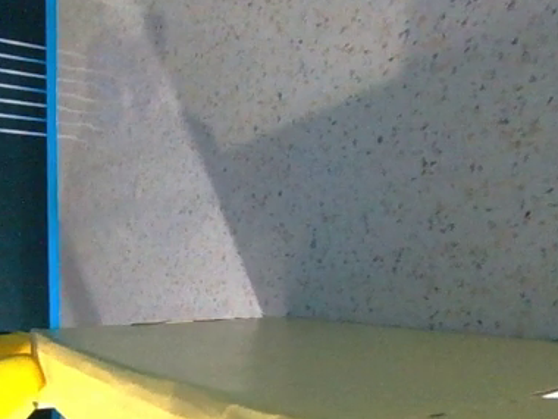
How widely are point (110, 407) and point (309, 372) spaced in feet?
0.194

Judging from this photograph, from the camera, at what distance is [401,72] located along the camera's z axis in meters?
0.248

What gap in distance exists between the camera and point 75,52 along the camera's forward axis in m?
0.617

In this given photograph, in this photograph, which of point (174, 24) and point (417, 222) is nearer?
point (417, 222)

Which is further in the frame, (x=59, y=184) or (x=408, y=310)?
(x=59, y=184)

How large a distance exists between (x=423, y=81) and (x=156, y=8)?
0.279 meters

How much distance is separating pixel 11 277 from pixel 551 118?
663 millimetres

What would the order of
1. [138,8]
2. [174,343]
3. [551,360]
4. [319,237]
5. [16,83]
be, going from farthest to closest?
[16,83] → [138,8] → [319,237] → [174,343] → [551,360]

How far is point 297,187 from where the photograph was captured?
0.300 m

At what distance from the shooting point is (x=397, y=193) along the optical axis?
24.6cm

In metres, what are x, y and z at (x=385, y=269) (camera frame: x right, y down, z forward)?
(0.046, 0.026, 0.249)

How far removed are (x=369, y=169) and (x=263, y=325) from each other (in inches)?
3.32

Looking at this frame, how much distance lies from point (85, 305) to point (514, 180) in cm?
47.1

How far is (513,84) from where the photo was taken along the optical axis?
0.206m

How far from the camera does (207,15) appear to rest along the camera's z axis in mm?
385

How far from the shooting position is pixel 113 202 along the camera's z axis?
20.19 inches

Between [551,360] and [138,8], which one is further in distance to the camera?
[138,8]

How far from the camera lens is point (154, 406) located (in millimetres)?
129

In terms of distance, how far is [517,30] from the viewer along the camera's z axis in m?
0.207

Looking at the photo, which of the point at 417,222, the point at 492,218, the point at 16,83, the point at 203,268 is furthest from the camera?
the point at 16,83

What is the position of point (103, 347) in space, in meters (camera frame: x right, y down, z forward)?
(-0.057, 0.045, 0.182)

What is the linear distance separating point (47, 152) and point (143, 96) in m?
0.327

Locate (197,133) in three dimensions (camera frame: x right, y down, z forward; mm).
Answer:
(-55, -50, 390)
